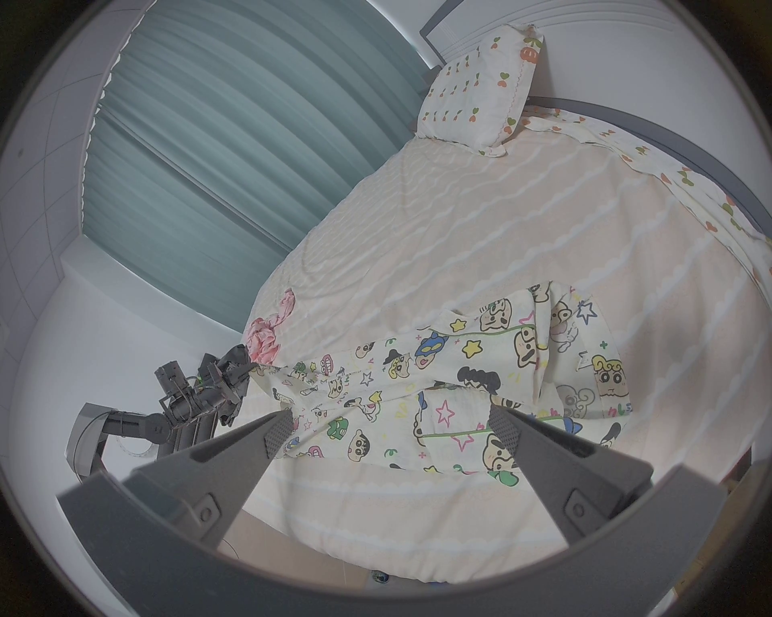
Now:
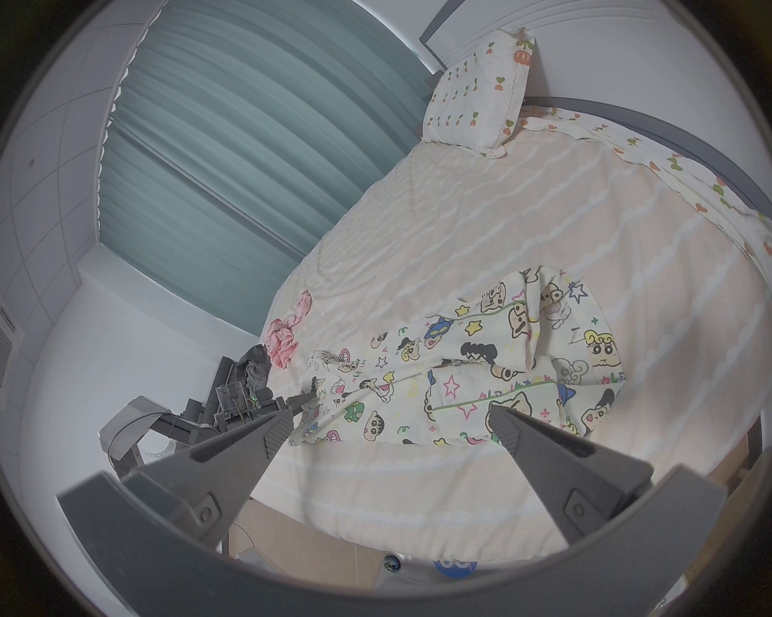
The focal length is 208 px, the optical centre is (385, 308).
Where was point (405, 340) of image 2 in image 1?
[393, 352]
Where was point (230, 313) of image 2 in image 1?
[213, 308]
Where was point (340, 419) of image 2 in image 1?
[323, 435]
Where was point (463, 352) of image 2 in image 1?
[461, 378]
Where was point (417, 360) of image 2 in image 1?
[406, 378]
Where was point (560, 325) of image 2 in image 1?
[567, 348]
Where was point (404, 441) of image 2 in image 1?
[391, 465]
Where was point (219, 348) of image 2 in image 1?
[203, 345]
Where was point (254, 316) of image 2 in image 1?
[238, 314]
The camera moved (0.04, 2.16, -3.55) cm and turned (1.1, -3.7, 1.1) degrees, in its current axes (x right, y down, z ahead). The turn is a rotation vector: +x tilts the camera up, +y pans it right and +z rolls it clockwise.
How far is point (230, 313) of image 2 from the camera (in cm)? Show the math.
Same point in image 1: (213, 308)
Lens distortion: too large to triangulate
Depth by eye ≈ 223.8 cm
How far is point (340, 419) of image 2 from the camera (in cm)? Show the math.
Same point in image 1: (323, 435)
Lens distortion: too large to triangulate
Depth by eye ≈ 36.2 cm
